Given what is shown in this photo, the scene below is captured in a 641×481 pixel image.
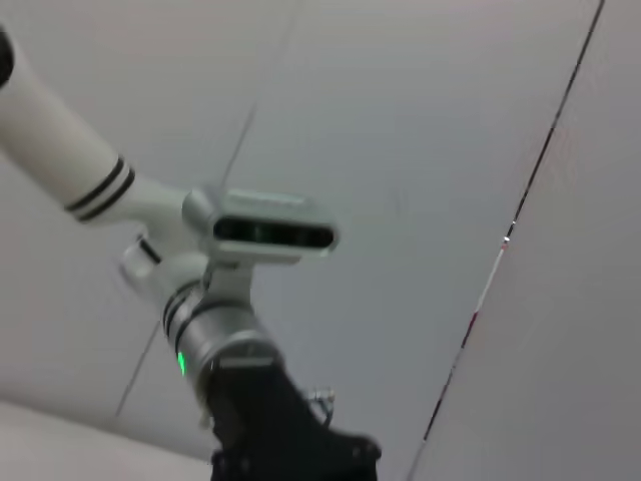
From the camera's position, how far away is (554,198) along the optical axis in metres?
0.795

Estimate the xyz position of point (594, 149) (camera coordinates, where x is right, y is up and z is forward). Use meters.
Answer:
(0.343, 0.118, 0.786)

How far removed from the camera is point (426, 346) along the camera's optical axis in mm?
829

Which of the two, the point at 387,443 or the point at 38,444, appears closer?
the point at 38,444

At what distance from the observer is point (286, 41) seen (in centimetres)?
75.7

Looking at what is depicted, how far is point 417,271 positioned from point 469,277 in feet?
0.250

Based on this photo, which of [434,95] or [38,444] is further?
[434,95]

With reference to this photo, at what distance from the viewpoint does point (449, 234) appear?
0.825 meters

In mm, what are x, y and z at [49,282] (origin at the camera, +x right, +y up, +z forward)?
(-324, -47, 713)

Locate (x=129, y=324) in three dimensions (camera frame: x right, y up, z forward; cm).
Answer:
(-24.0, -10.0, 74.0)

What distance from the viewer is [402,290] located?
2.675 ft

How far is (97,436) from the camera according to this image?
2.392ft

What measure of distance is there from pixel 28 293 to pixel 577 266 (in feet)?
2.177

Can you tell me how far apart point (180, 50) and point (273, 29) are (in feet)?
0.382

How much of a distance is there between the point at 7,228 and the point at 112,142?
0.153 m

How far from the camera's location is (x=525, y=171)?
2.745 feet

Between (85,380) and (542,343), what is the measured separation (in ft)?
1.852

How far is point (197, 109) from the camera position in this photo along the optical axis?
736 mm

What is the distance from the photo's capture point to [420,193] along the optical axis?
0.812 metres

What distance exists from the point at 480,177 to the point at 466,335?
0.216 m
